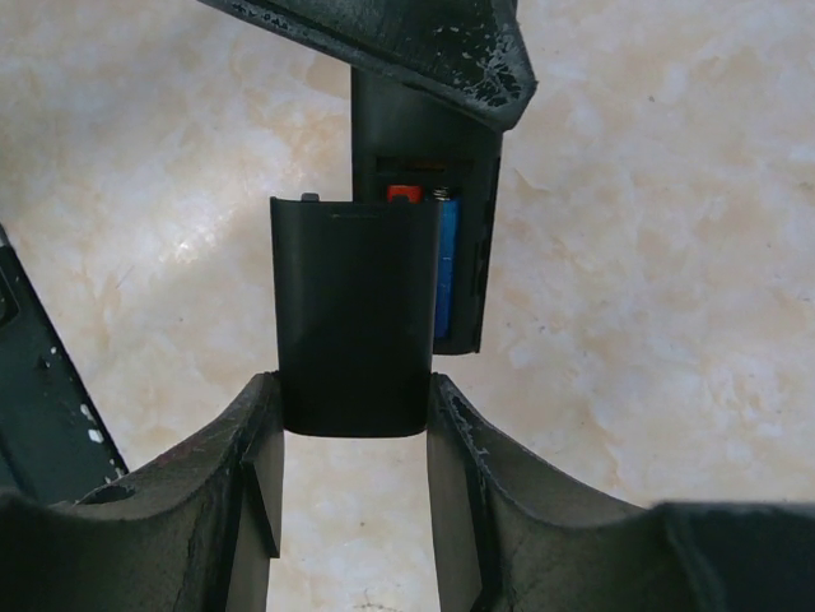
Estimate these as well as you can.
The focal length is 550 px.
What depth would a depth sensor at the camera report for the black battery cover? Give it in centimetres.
13.4 cm
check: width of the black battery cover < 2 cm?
no
